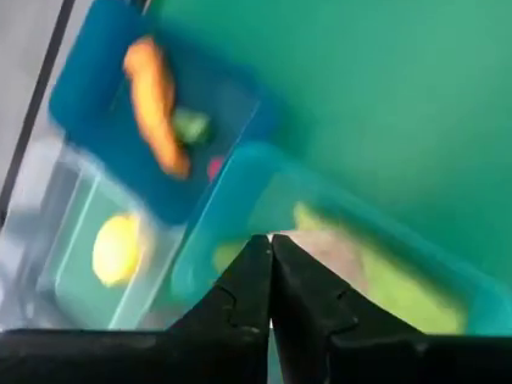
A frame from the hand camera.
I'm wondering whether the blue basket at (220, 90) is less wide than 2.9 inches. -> no
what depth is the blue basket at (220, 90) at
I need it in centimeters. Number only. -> 35.5
